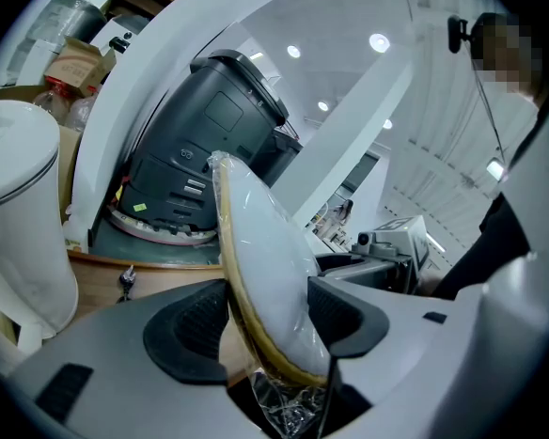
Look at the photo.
sensor-to-charcoal-grey machine seen at (205, 135) distance: 52.7 cm.
the small yellow-green sticker seen at (139, 208) range from camera: 52.2 cm.
farther one between the spot at (181, 157) and the spot at (248, 164): The spot at (248, 164).
depth to the spot at (261, 328): 8.1 cm.
